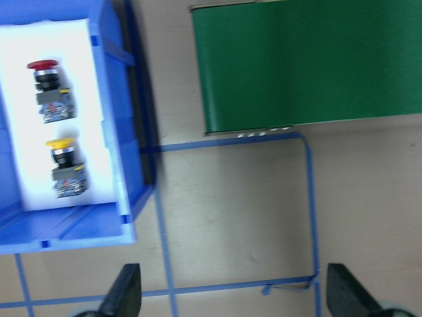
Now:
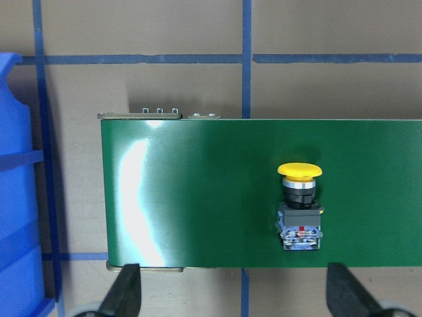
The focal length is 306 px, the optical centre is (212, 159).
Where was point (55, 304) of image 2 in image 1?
[152, 190]
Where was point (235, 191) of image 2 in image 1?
[304, 58]
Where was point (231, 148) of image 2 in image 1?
[299, 22]
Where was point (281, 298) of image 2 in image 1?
[339, 166]
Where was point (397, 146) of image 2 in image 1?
out of view
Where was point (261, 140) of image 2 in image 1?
[323, 13]
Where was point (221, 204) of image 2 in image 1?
[294, 70]
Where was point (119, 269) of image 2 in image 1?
[217, 133]
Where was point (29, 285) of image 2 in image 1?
[136, 168]
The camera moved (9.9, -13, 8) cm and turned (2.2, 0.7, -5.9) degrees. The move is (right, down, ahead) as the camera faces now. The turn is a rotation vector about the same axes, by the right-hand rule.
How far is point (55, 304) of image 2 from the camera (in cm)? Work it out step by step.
In image 1: (152, 190)
Lens distortion: small
Corrected for the turn = (152, 190) rotated by (-2.2, -0.7, 5.9) degrees = (144, 195)
Parallax in y = 195 - 304 = -109 px
Pixels from centre = 195 - 159 = 36 px
Depth = (focal length · move down - pixels from centre · move ahead) / parallax = (306 · (-13) - 36 · 8) / (-109) = (-3978 - 288) / (-109) = -4266 / (-109) = 39.1 cm
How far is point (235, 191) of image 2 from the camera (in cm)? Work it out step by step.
In image 1: (304, 58)
Lens distortion: small
Corrected for the turn = (304, 58) rotated by (-2.2, -0.7, 5.9) degrees = (308, 81)
Parallax in y = 81 - 191 = -110 px
Pixels from centre = 81 - 159 = -78 px
Depth = (focal length · move down - pixels from centre · move ahead) / parallax = (306 · (-13) - (-78) · 8) / (-110) = (-3978 - (-624)) / (-110) = -3354 / (-110) = 30.5 cm
